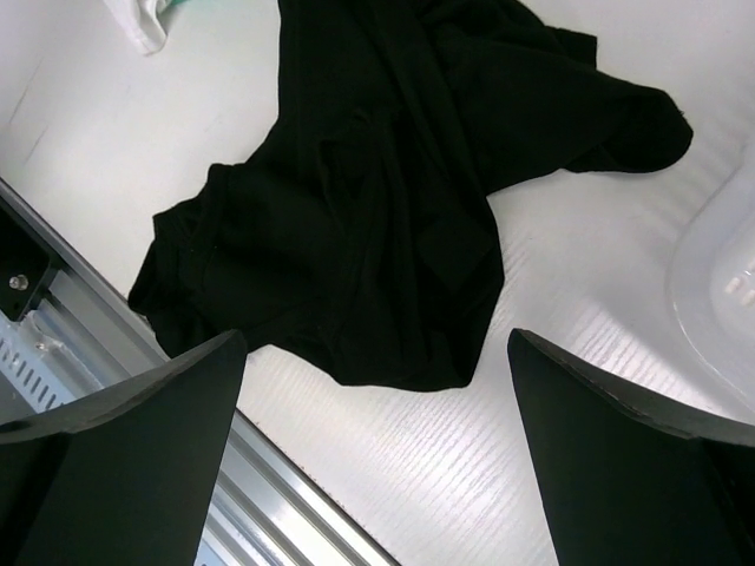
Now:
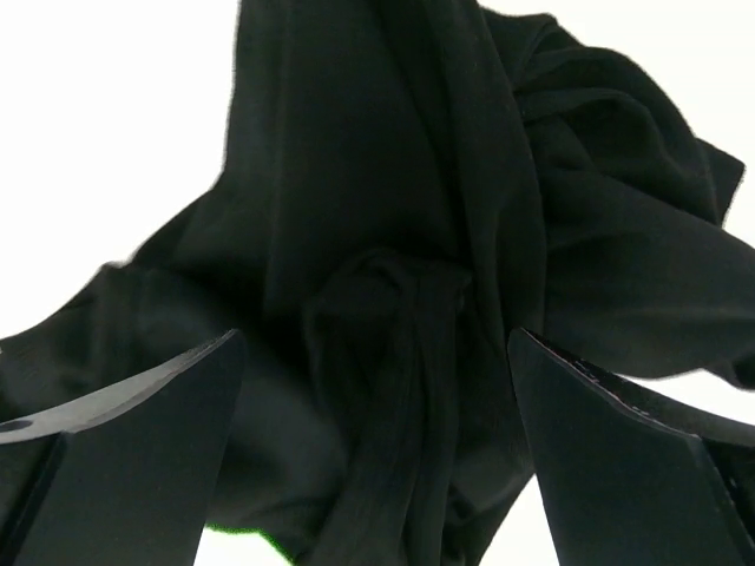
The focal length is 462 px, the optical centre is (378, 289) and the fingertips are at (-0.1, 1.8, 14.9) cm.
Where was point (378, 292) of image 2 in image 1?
[353, 125]
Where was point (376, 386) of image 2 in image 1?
[360, 193]
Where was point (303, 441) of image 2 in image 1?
[321, 236]
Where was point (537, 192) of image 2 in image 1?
[430, 51]
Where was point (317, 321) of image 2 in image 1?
[322, 151]
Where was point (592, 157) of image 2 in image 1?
[467, 35]
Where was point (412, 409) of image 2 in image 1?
[379, 190]
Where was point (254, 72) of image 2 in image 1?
[289, 45]
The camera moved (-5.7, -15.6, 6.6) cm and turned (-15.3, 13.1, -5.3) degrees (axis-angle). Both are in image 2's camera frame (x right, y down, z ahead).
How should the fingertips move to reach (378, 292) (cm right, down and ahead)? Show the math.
In image 1: (353, 125)
Lens distortion: small
With the camera's turn undone = (353, 125) rotated by (15.3, -13.1, 5.3) degrees = (256, -51)
Parallax in y = -51 − 292 = -343 px
Pixels from centre = -51 − 289 = -340 px
Depth = (focal length × move down − pixels from centre × move ahead) / parallax = (462 × (-15.6) − (-340) × 6.6) / (-343) = (-7207.2 − (-2244)) / (-343) = -4963.2 / (-343) = 14.5 cm
Right of the camera = (x − centre x) × depth / focal length = (378 − 378) × 14.5 / 462 = 0.0 cm
Down from the camera = (y − centre y) × depth / focal length = (292 − 289) × 14.5 / 462 = 0.1 cm
Offset = (right, down, depth) − fingertips = (0.0, 0.1, 14.5) − (-0.1, 1.8, 14.9) = (0.1, -1.7, -0.4) cm
Is that point where the fingertips would close? maybe
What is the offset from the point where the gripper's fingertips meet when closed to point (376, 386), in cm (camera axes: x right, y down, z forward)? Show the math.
In image 1: (360, 193)
Lens distortion: small
With the camera's turn undone = (360, 193) rotated by (15.3, -13.1, 5.3) degrees = (260, 40)
Parallax in y = 40 − 386 = -346 px
Pixels from centre = 40 − 289 = -249 px
Depth = (focal length × move down − pixels from centre × move ahead) / parallax = (462 × (-15.6) − (-249) × 6.6) / (-346) = (-7207.2 − (-1643.4)) / (-346) = -5563.8 / (-346) = 16.1 cm
Right of the camera = (x − centre x) × depth / focal length = (376 − 378) × 16.1 / 462 = -0.1 cm
Down from the camera = (y − centre y) × depth / focal length = (386 − 289) × 16.1 / 462 = 3.4 cm
Offset = (right, down, depth) − fingertips = (-0.1, 3.4, 16.1) − (-0.1, 1.8, 14.9) = (0.0, 1.6, 1.2) cm
Is that point where the fingertips would close? no
